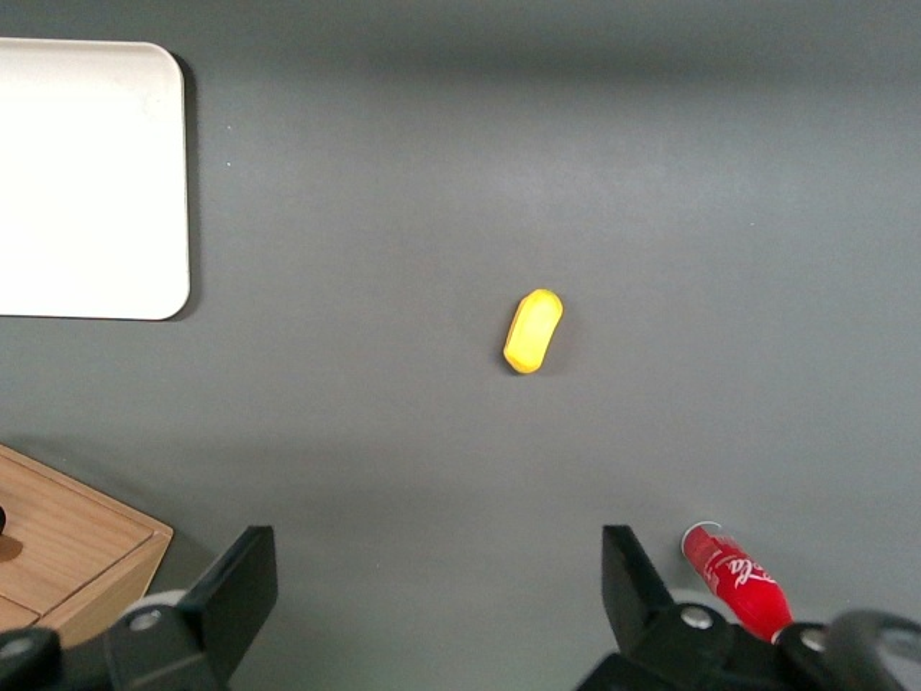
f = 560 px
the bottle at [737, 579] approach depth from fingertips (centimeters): 31.4
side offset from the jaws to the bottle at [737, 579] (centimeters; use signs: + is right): 24.9
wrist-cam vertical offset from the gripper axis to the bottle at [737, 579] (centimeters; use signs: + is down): 19.6
